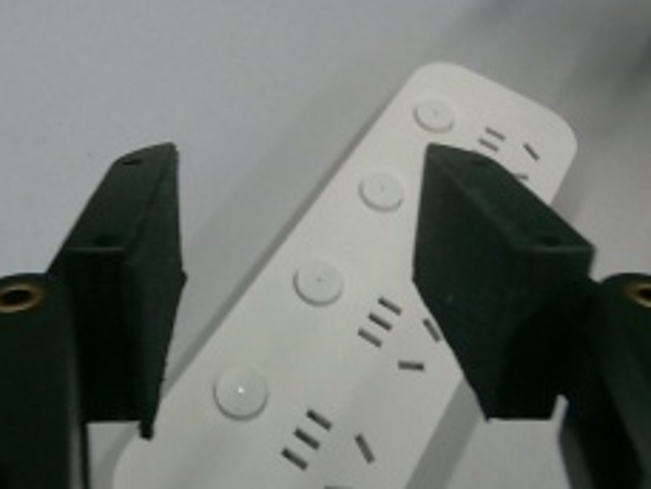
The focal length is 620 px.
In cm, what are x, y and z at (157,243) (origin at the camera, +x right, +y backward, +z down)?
(-2.5, -9.0, 0.0)

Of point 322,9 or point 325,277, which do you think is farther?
point 322,9

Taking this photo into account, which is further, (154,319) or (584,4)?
(584,4)

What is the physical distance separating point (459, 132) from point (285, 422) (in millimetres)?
125

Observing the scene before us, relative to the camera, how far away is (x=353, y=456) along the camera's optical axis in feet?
0.56

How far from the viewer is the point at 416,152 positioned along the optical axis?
0.743ft

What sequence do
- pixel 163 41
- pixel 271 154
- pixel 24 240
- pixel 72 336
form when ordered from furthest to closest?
pixel 163 41 > pixel 271 154 > pixel 24 240 > pixel 72 336

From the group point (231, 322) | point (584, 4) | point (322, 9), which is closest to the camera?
point (231, 322)

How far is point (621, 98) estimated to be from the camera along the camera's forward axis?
30.2 cm

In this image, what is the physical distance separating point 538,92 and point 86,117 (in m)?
0.20

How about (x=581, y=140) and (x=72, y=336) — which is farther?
(x=581, y=140)

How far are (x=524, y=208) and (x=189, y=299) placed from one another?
0.15 meters

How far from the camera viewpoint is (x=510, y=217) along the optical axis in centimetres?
8.7

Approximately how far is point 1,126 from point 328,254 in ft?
0.50

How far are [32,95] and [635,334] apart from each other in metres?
0.25

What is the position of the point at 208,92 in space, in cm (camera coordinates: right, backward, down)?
(-5.2, -26.8, -6.8)

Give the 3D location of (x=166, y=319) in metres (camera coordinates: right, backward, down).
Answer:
(-0.025, -0.095, 0.012)

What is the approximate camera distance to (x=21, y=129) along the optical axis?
24.4 cm

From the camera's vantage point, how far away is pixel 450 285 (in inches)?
3.91

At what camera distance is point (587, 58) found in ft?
1.03

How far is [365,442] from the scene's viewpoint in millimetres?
174

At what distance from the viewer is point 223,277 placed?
0.23 meters

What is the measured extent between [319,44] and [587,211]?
13.9 cm
